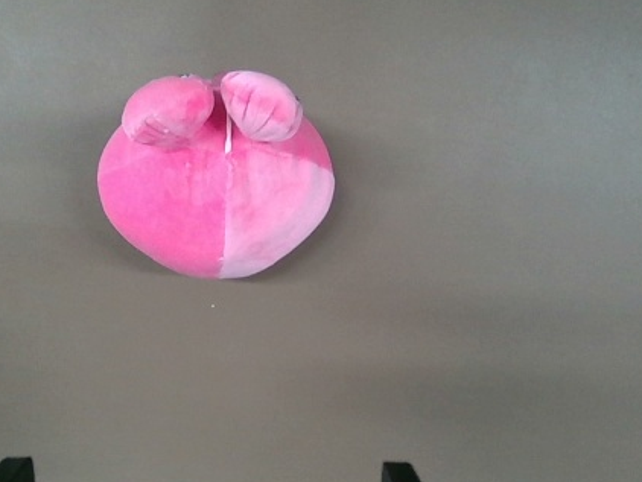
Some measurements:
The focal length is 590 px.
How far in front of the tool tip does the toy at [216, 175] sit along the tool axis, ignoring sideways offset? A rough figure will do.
That'd be 252 mm.
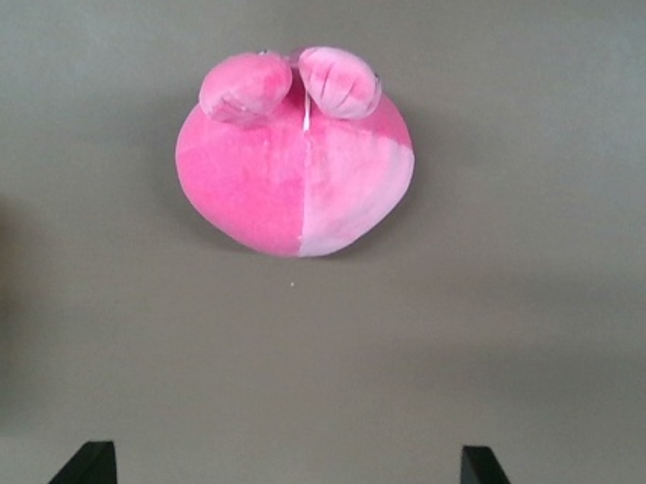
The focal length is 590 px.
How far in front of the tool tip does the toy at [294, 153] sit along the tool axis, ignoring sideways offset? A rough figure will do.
That'd be 247 mm.
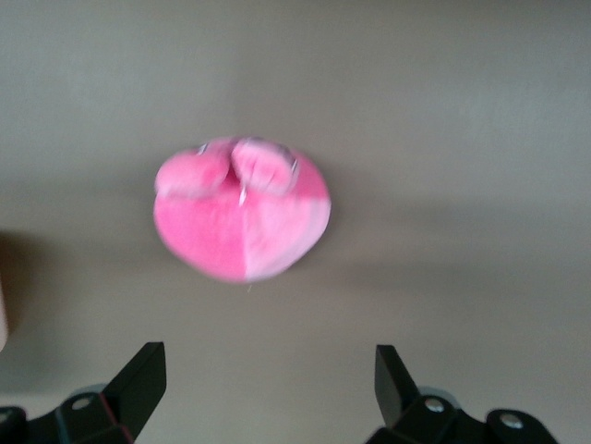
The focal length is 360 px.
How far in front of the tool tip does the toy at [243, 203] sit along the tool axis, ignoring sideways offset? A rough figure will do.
That'd be 159 mm.
